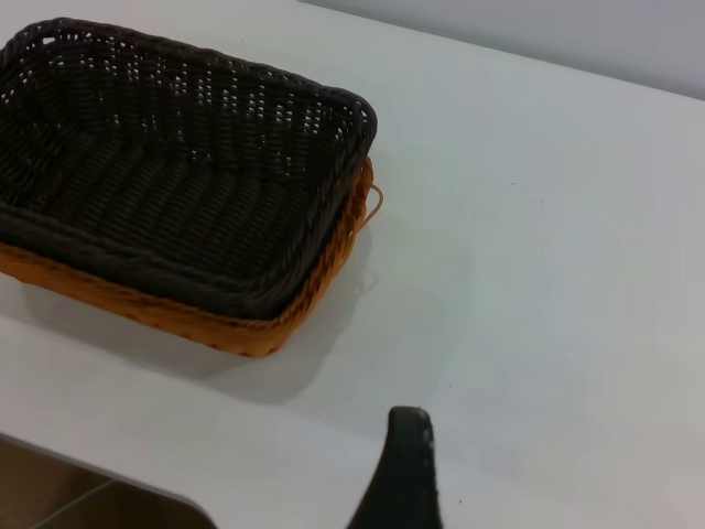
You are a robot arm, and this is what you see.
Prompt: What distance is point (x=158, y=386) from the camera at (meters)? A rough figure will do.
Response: 0.51 m.

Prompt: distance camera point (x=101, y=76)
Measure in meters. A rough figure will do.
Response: 0.57 m.

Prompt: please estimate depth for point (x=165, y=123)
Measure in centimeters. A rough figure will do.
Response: 59 cm.

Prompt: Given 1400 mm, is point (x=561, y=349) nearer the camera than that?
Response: Yep.

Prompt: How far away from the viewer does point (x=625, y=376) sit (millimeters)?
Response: 535 mm.

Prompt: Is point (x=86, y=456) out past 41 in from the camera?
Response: Nope.

